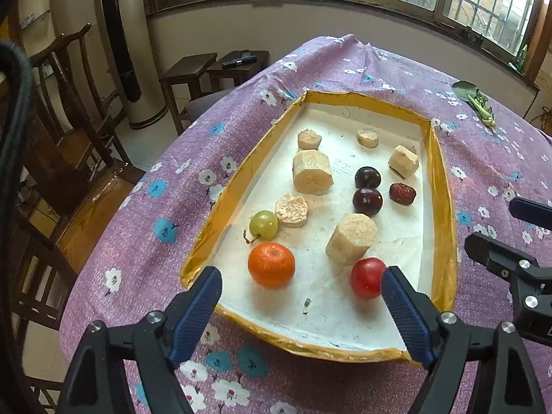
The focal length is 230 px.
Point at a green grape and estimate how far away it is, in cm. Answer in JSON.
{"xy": [263, 225], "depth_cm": 19.0}
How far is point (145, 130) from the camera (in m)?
1.460
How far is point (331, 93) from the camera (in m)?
0.297
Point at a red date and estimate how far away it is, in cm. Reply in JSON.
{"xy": [402, 193], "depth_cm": 22.7}
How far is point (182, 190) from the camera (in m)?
0.204
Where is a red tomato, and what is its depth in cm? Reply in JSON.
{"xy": [367, 278], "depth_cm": 16.2}
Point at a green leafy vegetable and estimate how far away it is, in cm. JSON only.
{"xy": [475, 97], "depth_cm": 42.0}
